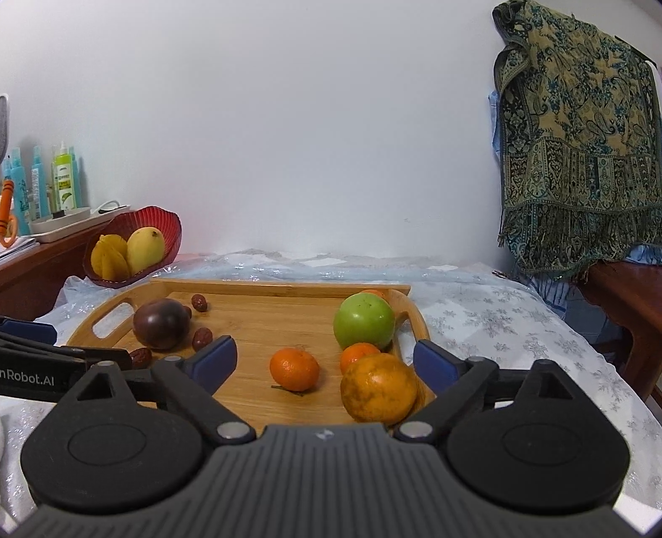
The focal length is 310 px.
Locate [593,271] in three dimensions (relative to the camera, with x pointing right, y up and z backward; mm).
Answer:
(531, -8, -467)

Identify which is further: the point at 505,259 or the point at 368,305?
the point at 505,259

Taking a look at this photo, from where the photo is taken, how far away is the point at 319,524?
34 millimetres

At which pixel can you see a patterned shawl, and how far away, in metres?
(582,144), 0.495 metres

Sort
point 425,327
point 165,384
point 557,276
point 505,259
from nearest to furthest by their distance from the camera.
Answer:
point 165,384, point 425,327, point 557,276, point 505,259

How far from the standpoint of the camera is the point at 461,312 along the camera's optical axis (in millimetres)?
389

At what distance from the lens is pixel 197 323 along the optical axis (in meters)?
0.347

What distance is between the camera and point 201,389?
72 millimetres

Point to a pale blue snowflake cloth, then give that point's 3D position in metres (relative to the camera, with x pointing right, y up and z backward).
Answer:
(519, 325), at (0.249, -0.075, -0.355)

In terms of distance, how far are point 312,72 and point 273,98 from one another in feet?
0.346

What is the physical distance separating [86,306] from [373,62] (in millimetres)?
734

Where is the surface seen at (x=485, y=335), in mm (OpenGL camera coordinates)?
(183, -79, -333)

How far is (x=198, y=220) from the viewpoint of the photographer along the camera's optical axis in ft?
2.374

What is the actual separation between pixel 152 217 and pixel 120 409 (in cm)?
64.3

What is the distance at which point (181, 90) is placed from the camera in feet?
2.006

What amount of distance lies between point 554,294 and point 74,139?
134.8 cm

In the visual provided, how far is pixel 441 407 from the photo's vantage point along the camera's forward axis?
66 mm

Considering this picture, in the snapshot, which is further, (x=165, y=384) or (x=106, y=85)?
(x=106, y=85)

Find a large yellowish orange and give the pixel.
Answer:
(378, 388)

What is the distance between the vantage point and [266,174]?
0.680 meters
